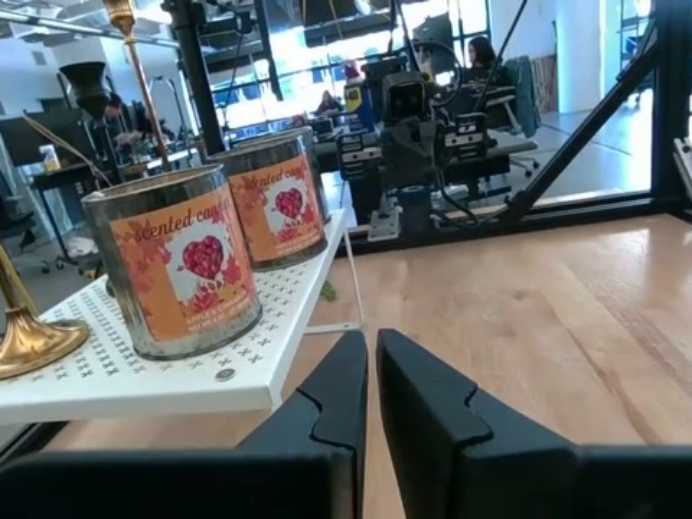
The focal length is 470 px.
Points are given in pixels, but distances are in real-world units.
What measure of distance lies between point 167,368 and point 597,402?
1.007 ft

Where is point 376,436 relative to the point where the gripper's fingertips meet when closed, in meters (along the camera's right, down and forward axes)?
(0.019, 0.116, 0.250)

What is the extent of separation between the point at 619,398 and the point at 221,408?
0.988ft

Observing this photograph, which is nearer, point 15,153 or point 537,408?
point 537,408

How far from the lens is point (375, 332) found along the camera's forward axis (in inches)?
20.46

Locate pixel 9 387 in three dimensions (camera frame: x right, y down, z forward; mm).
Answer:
(-179, 68, 236)

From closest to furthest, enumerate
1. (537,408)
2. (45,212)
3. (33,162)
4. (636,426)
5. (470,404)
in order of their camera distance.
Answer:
(470,404) → (636,426) → (537,408) → (33,162) → (45,212)

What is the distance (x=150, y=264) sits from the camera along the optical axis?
0.218m

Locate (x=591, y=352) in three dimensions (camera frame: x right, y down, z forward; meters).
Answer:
(0.213, 0.081, 0.414)

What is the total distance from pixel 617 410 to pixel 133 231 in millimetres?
345

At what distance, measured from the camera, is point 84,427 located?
0.436 metres

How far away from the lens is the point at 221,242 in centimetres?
23.4

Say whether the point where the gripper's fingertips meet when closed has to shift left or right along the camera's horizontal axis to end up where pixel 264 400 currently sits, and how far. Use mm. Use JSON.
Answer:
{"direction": "left", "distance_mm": 40}

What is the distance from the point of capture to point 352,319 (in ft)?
1.842

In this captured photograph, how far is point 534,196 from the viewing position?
736 mm

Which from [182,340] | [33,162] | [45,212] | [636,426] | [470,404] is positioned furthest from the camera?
[45,212]

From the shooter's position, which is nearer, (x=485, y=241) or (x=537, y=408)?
(x=537, y=408)

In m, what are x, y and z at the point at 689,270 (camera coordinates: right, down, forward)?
(0.379, 0.012, 0.531)

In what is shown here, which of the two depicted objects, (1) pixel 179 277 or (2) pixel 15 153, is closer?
(1) pixel 179 277

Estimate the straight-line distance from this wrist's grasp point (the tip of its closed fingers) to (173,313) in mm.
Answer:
147

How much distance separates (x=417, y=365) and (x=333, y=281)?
0.602 meters

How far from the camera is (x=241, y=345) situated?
238 mm

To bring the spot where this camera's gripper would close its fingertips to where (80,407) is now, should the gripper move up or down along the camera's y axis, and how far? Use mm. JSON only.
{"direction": "down", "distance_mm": 50}

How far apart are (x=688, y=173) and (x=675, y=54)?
0.160 m

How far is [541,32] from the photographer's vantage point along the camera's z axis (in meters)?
3.907

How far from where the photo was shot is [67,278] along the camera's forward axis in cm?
429.6

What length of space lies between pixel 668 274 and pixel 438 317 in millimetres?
257
